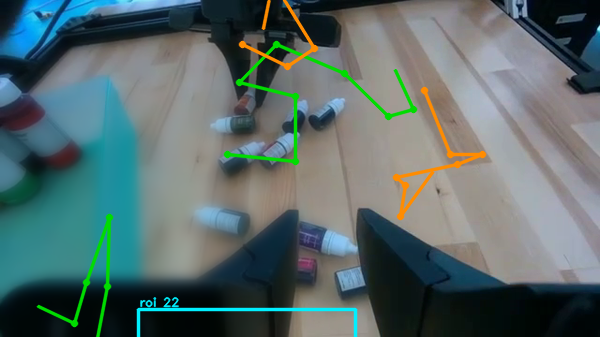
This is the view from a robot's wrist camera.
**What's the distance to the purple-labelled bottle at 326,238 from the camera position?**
0.223 metres

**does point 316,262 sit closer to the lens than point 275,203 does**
yes

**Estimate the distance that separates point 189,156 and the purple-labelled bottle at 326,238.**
0.180 metres

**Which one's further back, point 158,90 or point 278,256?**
point 158,90

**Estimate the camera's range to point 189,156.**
0.320 metres

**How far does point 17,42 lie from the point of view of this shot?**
0.540 metres

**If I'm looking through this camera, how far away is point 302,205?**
0.265 metres

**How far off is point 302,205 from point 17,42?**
0.635 metres

